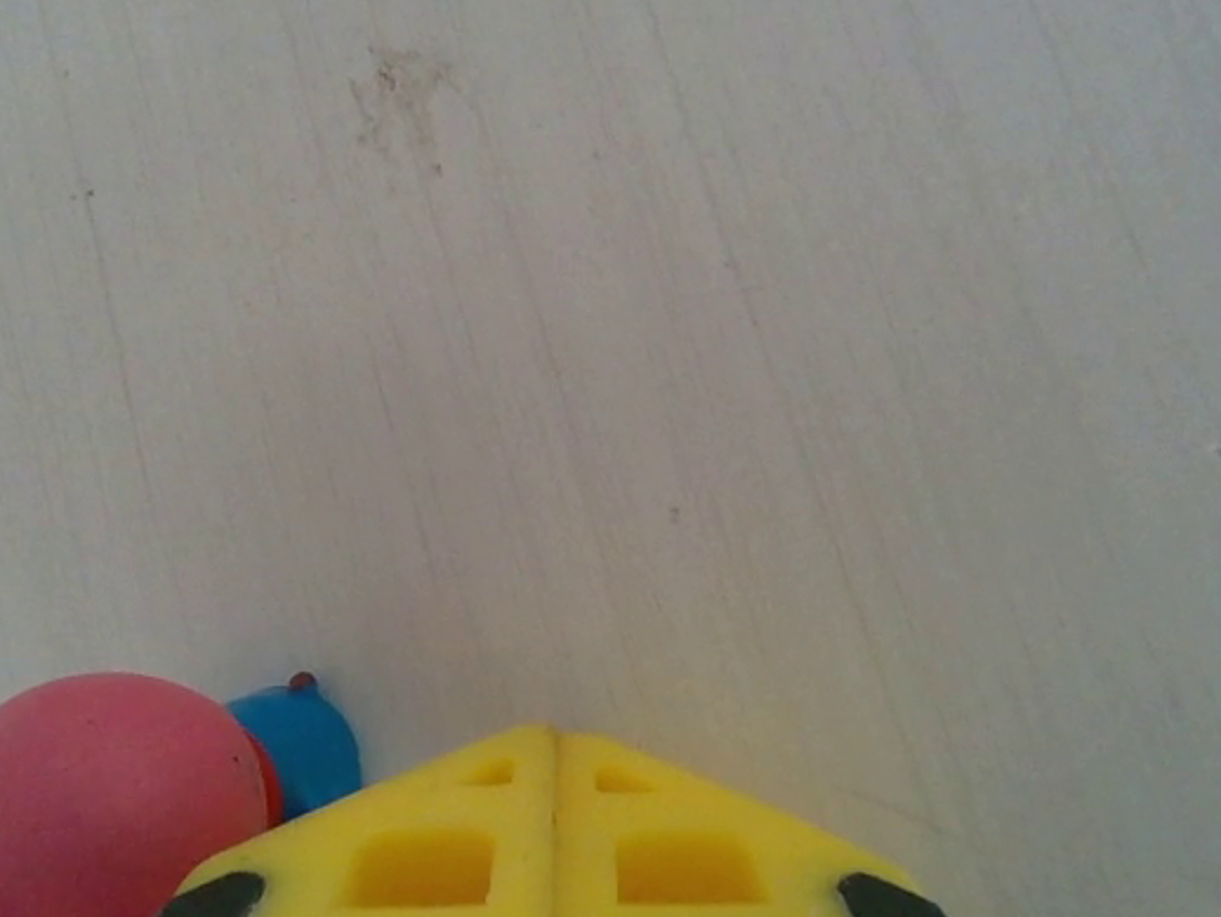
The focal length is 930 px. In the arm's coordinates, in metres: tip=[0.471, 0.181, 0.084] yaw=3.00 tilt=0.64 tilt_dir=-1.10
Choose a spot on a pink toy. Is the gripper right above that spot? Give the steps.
Pink toy: pixel (74, 807)
Going straight down, the gripper lands at: (567, 769)
Gap right in the picture ~ -0.025 m
Gap up in the picture ~ 0.005 m, after correcting for the viewing angle (in raw pixels, the point is below the landing spot)
Picture right, in the arm's axes = (cos(yaw), sin(yaw)) = (cos(3.00), sin(3.00)) = (-0.990, 0.141)
Picture up, in the arm's axes = (-sin(yaw), cos(yaw)) = (-0.141, -0.990)
Move = gap right * picture right + gap up * picture up = -0.025 * (-0.990, 0.141) + 0.005 * (-0.141, -0.990) = (0.024, -0.008) m
New position = tip + move = (0.471, 0.181) + (0.024, -0.008) = (0.495, 0.173) m
Distance to move = sqrt(0.024**2 + (-0.008)**2) = 0.025 m
Lined up (within 0.02 m)? 0.025 >= 0.02, so no
